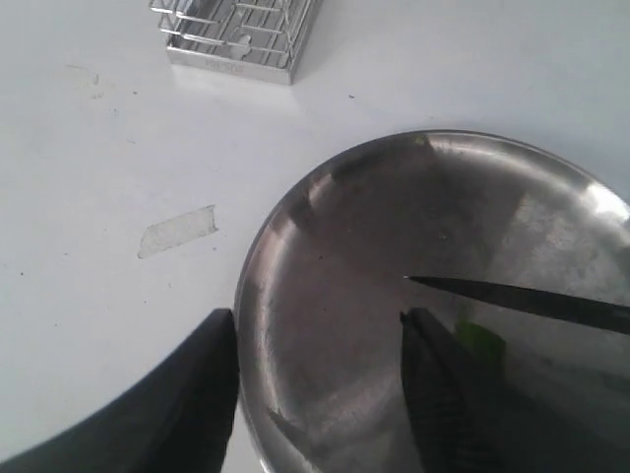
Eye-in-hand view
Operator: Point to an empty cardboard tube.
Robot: I can't answer that: there isn't an empty cardboard tube in the photo.
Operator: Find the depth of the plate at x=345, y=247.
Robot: 0.295 m
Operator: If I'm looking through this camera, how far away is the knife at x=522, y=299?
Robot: 0.280 m
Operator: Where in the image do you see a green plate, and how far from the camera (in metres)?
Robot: I can't tell, because I don't see any green plate.
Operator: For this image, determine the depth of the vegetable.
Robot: 0.258 m
